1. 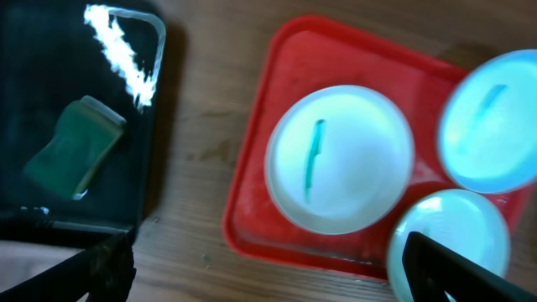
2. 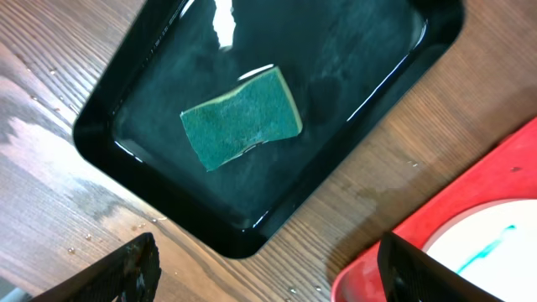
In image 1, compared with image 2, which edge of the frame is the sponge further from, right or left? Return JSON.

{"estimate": "right"}

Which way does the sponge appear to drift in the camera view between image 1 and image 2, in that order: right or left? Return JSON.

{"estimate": "right"}

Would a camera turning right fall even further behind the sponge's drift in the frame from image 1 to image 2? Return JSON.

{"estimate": "no"}

